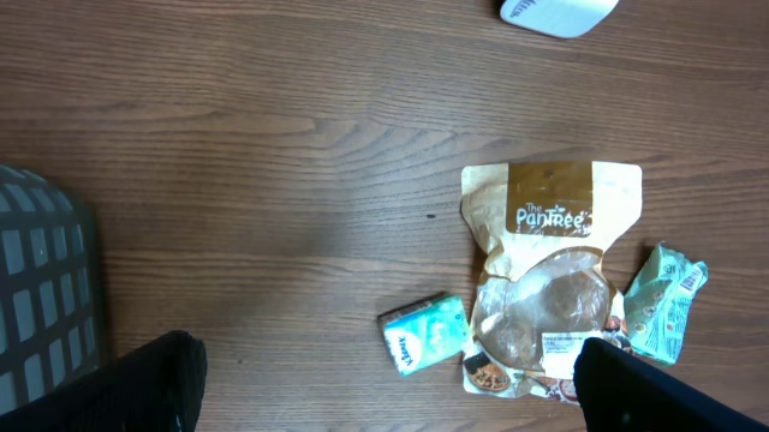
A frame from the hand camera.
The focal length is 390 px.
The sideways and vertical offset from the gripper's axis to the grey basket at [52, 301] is 0.204 m to the left and 0.078 m down.
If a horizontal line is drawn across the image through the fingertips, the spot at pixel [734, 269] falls above it.
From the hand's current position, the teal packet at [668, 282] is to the right.
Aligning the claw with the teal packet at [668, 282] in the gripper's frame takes 0.287 m to the right and 0.161 m down.
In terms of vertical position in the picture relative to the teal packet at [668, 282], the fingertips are further down.
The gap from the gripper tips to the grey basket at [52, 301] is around 0.248 m.
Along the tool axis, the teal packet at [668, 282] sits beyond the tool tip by 0.255 m.
